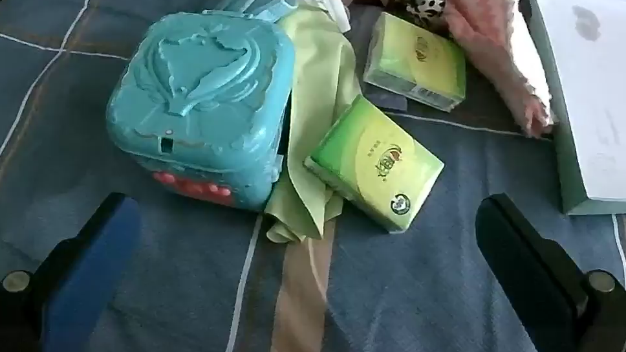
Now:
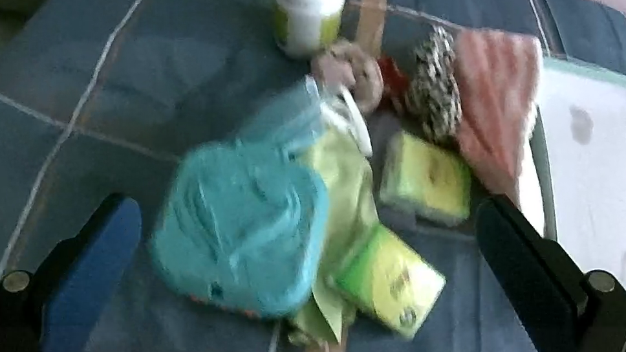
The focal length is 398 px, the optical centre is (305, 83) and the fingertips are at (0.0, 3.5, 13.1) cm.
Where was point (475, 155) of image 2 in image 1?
[468, 38]
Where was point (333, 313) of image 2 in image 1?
[314, 201]
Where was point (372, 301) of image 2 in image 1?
[355, 180]
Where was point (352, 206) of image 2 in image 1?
[332, 82]
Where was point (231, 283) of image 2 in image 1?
[182, 133]
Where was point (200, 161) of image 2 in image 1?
[164, 24]
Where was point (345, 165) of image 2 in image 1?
[323, 43]
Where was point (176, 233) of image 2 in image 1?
[132, 90]
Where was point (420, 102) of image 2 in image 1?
out of view
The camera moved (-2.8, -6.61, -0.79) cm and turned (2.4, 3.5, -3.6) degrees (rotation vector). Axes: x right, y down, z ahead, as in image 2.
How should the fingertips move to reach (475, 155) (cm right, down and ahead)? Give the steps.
Match in image 1: (468, 38)
Lens distortion: too large to triangulate
Estimated depth ≈ 26.7 cm
Right of the camera ≈ 12.4 cm
Down from the camera ≈ 5.2 cm
Offset = (right, down, depth) - fingertips = (12.4, 5.2, 26.7) - (0.0, 3.5, 13.1) = (12.4, 1.7, 13.6) cm
Between the fingers? no
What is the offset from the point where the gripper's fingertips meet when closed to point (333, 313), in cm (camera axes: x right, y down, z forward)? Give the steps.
Match in image 1: (314, 201)
Lens distortion: too large to triangulate
Estimated depth ≈ 20.4 cm
Right of the camera ≈ 1.6 cm
Down from the camera ≈ 13.4 cm
Offset = (right, down, depth) - fingertips = (1.6, 13.4, 20.4) - (0.0, 3.5, 13.1) = (1.6, 9.9, 7.3) cm
Between the fingers? no
